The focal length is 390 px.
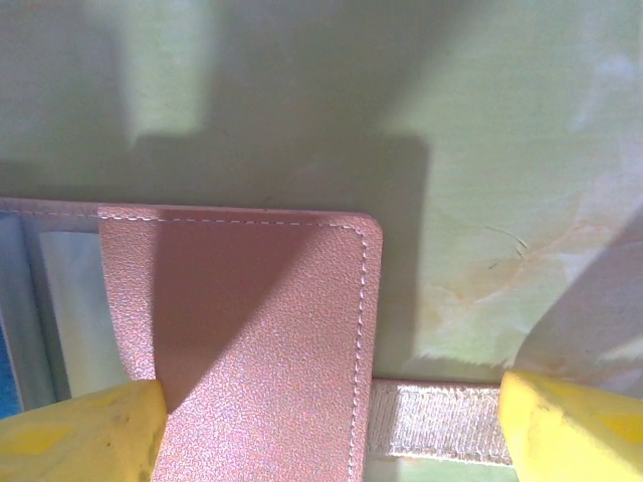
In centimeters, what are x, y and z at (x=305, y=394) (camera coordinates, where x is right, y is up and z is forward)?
(-0.4, -3.6, 9.1)

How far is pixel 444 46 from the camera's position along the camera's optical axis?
7.3 cm

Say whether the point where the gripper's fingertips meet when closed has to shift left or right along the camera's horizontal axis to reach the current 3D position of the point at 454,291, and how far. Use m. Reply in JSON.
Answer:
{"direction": "right", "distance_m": 0.027}

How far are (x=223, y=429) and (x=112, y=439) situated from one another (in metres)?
0.028

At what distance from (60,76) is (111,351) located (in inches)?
2.45

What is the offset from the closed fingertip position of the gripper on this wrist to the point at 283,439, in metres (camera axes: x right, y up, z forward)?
(-0.012, -0.012, 0.002)

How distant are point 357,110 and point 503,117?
0.029 metres

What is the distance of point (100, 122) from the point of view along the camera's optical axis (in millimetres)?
79

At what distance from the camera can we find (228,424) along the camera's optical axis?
94 mm

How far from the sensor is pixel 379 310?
0.294 feet

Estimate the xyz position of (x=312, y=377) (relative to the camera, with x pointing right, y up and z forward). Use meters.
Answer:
(-0.003, -0.031, 0.090)

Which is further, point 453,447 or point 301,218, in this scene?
point 453,447

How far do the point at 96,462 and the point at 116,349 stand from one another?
3.1 cm

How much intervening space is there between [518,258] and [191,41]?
0.080 meters

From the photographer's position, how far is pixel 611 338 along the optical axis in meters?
0.090

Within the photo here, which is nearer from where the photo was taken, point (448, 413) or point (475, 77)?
point (475, 77)

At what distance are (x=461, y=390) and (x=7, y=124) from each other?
0.384ft

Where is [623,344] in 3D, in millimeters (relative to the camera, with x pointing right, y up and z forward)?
(70, -24, 90)

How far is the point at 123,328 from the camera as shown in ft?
0.290

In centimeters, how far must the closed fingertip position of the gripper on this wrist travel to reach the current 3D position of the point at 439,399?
2.7

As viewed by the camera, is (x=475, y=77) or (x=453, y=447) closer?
(x=475, y=77)

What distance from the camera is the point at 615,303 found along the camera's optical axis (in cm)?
8.7

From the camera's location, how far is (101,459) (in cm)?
6.9

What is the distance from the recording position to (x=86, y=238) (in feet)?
0.281
